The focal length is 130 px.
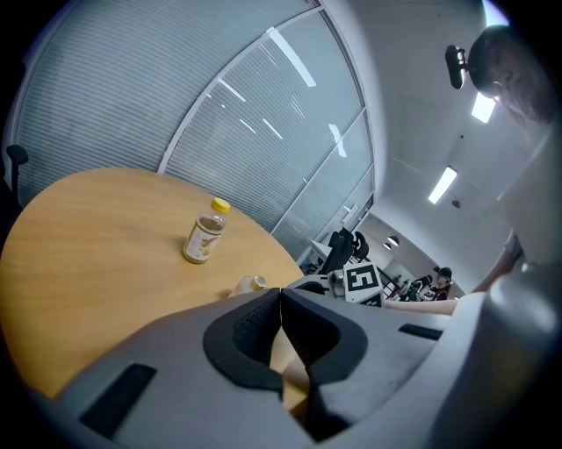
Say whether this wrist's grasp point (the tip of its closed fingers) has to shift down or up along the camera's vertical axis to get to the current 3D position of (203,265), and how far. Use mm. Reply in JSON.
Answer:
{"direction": "down", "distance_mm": 50}

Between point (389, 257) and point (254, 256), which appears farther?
point (389, 257)

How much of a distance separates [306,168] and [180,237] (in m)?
1.129

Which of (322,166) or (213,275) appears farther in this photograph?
(322,166)

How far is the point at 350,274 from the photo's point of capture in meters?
0.217

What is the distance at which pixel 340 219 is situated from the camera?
7.960 ft

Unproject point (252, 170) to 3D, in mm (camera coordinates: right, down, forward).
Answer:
(-197, -387, 883)

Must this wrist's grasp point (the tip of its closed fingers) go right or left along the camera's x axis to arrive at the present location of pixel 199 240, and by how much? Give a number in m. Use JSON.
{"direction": "left", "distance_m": 0.187}

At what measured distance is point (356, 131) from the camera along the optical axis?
3.951 ft

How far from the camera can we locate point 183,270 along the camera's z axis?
0.256 m

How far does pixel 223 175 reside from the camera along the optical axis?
2.590 ft

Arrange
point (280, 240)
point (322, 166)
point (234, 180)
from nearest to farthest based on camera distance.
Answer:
point (234, 180) < point (322, 166) < point (280, 240)

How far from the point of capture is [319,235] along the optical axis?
225.6cm

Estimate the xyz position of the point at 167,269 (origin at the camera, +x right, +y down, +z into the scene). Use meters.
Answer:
(-0.244, 0.096, 0.227)

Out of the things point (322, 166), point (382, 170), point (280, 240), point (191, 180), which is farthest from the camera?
point (382, 170)

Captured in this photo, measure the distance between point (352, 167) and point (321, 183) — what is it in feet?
2.072

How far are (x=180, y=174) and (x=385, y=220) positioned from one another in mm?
4435

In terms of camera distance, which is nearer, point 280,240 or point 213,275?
point 213,275

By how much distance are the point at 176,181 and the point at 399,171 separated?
399.1 centimetres

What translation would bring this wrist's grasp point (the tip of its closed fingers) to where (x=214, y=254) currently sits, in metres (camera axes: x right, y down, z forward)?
(-0.206, 0.035, 0.261)

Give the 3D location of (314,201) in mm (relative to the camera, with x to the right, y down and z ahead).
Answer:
(413, -291, 1550)

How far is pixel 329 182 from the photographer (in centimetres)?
150.2

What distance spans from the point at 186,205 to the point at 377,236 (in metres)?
4.589

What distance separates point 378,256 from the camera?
11.517 feet

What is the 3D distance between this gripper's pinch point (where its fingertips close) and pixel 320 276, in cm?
19.4

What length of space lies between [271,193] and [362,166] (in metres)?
1.585

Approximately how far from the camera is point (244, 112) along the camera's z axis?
61.4 centimetres
